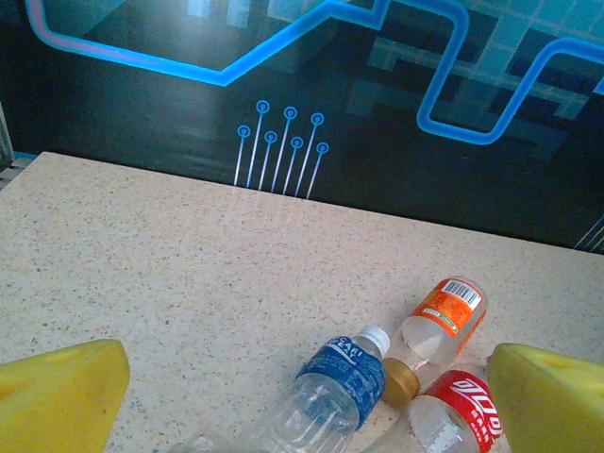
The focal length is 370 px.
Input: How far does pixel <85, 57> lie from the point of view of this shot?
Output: 43 centimetres
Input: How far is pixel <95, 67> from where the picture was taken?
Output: 43 centimetres
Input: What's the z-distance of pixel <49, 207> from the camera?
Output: 41 centimetres
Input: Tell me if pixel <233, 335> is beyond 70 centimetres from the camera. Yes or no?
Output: no
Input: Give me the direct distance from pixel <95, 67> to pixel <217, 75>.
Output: 14 centimetres
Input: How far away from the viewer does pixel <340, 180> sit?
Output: 55 centimetres
